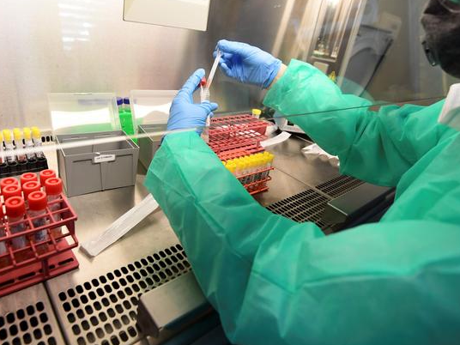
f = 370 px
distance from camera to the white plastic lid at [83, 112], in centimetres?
roughly 77 centimetres
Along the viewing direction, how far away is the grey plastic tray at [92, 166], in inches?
roughly 28 inches
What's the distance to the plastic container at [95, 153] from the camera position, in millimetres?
roughly 687 millimetres
